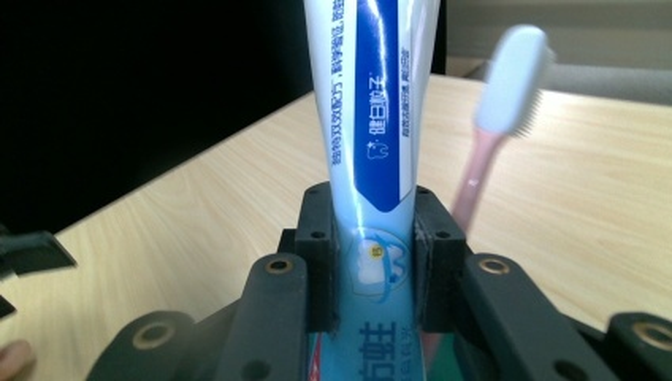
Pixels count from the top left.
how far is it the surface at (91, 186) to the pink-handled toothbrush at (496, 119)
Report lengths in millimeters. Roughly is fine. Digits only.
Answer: 1029
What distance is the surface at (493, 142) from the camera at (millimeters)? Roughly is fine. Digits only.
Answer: 83
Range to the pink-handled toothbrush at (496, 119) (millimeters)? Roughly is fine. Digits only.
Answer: 97
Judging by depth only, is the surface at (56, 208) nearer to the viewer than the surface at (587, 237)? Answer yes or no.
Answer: No.
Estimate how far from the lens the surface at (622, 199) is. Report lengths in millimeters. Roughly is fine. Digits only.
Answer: 229
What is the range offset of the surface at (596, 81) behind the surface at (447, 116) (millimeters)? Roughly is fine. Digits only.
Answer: 764
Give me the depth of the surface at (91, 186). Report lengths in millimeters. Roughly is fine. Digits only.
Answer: 877
